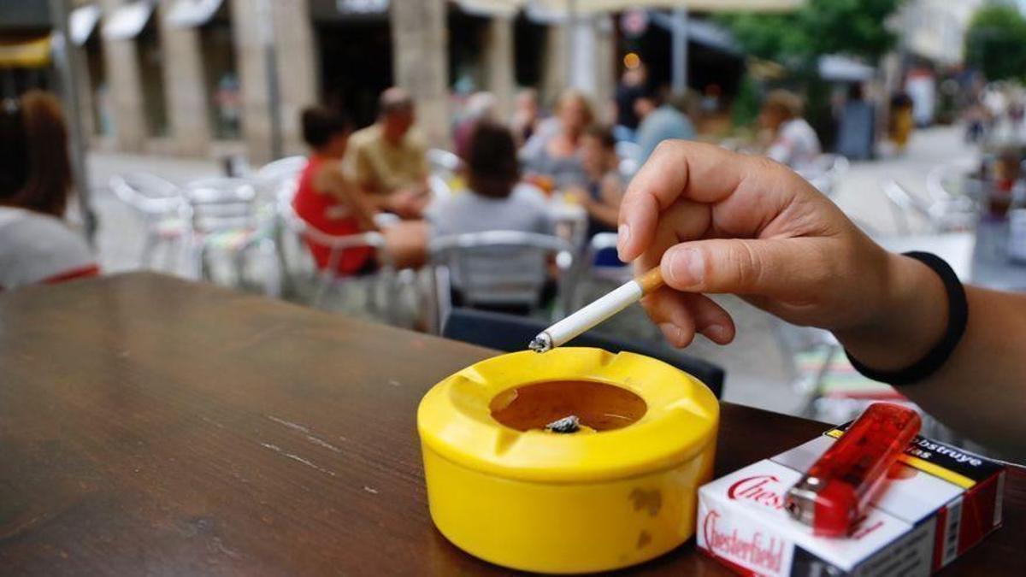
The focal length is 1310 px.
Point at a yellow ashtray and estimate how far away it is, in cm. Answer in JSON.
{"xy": [564, 470], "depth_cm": 36.7}
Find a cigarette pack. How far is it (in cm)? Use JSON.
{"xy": [887, 530], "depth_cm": 36.5}
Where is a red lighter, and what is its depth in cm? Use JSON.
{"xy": [852, 469], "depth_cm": 38.3}
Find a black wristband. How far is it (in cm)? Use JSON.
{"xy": [945, 340], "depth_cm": 52.8}
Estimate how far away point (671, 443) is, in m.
0.379
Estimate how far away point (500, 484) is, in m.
0.375
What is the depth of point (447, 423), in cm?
39.2
